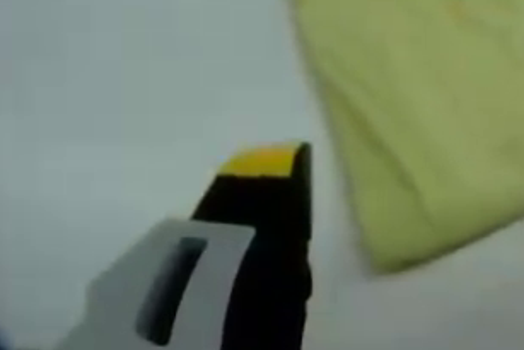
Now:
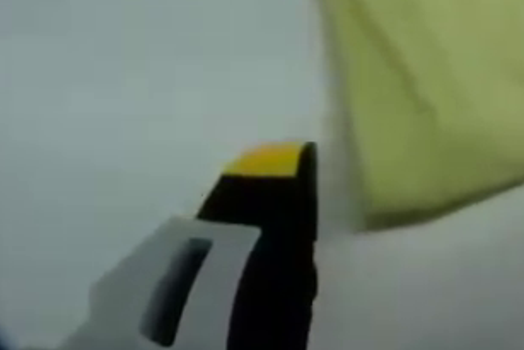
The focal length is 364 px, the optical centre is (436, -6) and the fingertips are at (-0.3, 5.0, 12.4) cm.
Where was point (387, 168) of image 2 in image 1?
[383, 226]
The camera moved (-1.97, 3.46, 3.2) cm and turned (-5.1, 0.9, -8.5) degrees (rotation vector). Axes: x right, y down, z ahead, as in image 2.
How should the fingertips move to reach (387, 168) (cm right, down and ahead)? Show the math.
Match in image 1: (383, 226)
Lens distortion: too large to triangulate
Estimated depth ≈ 12.7 cm
Right of the camera ≈ -1.9 cm
Down from the camera ≈ 6.7 cm
From the fingertips = (right, down, depth) - fingertips = (-1.9, 6.7, 12.7) - (-0.3, 5.0, 12.4) = (-1.6, 1.7, 0.3) cm
Is that point where the fingertips would close? maybe
